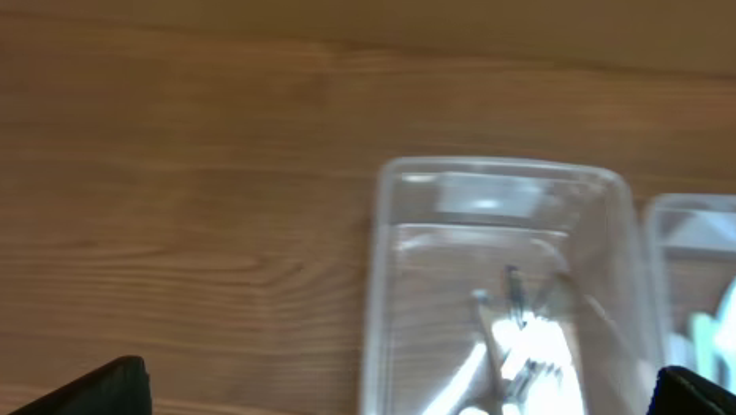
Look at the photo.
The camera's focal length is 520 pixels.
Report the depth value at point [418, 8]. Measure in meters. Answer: Roughly 0.501 m.
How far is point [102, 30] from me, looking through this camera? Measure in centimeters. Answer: It's about 57.8 cm away.
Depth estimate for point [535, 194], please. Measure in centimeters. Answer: About 40.7 cm.
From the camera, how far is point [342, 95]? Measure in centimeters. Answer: About 53.3 cm from the camera.
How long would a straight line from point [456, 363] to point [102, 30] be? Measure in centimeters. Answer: I get 51.0 cm.
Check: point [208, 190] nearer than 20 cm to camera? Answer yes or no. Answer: No.
